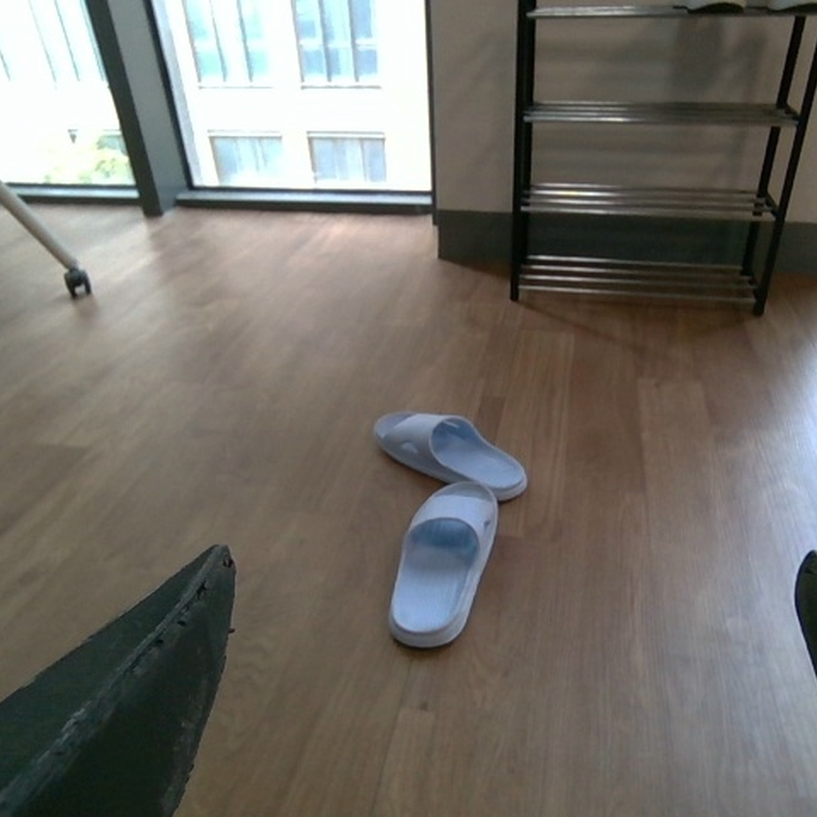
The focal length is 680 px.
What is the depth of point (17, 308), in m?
1.389
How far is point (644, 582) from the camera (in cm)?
75.9
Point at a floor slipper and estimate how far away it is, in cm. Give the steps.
Position in the image: (450, 535)
Endpoints: (401, 550), (479, 576)
Size in pixels = √((479 - 401)² + (576 - 550)²) = 82 px
Actual size ≈ 9.3 cm
Distance from the camera = focal length × actual size / size in pixels = 680 × 9.3 / 82 = 77.1 cm
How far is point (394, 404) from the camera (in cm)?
107.7
